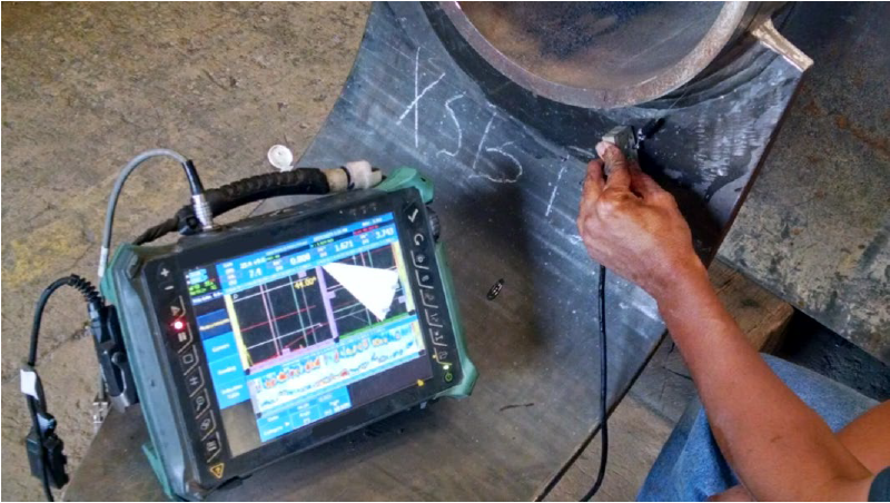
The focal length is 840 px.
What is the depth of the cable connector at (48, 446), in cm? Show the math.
Opposite edges: (43, 414), (57, 488)
Physical size ≈ 9.5 cm
Apparent size = sqrt((57 - 43)^2 + (488 - 414)^2) = 75 px
Distance = focal length * physical size / apparent size = 840 * 9.5 / 75 = 106.4 cm
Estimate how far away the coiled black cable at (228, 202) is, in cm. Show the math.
Opposite edges: (132, 242), (328, 182)
Physical size ≈ 24.9 cm
Apparent size = sqrt((328 - 132)^2 + (242 - 182)^2) = 205 px
Distance = focal length * physical size / apparent size = 840 * 24.9 / 205 = 102.0 cm
